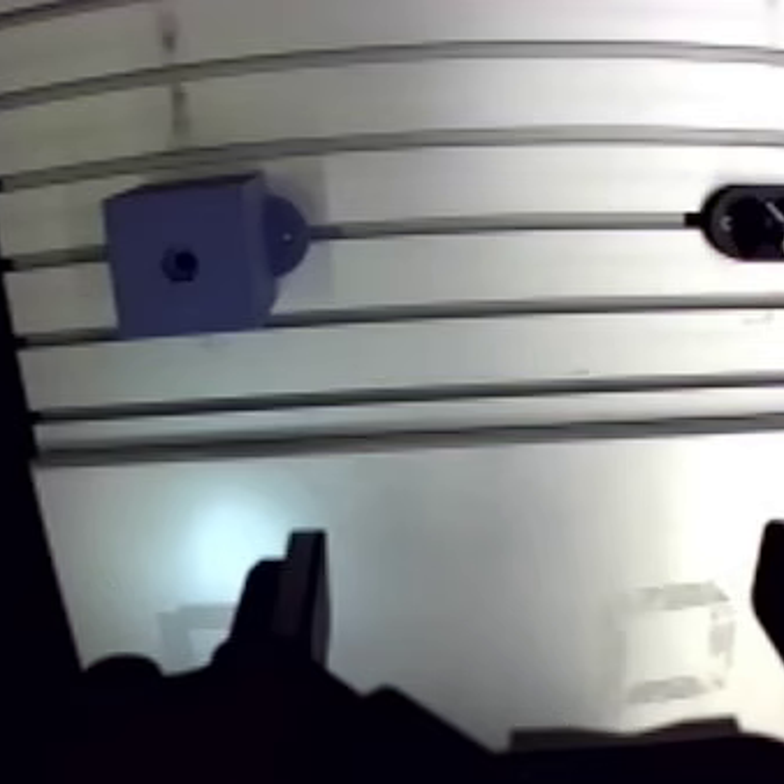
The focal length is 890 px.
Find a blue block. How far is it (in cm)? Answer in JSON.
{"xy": [207, 237], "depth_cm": 42.7}
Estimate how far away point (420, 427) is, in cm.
54.1
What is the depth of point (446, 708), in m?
0.609
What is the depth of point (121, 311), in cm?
44.1
